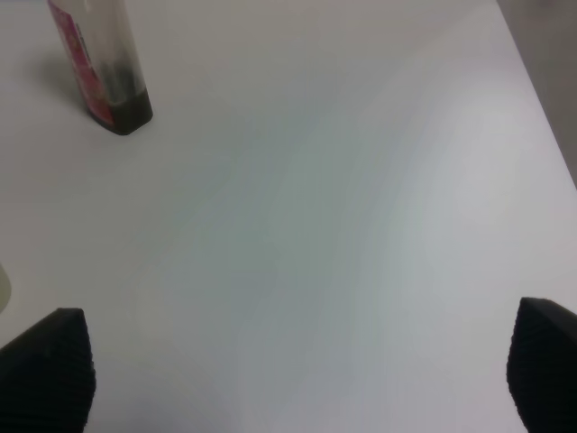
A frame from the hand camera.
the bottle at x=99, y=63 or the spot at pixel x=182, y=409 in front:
the spot at pixel x=182, y=409
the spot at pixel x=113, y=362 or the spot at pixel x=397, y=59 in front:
the spot at pixel x=113, y=362
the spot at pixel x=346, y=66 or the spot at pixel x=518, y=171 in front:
the spot at pixel x=518, y=171
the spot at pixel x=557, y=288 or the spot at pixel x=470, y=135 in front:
the spot at pixel x=557, y=288
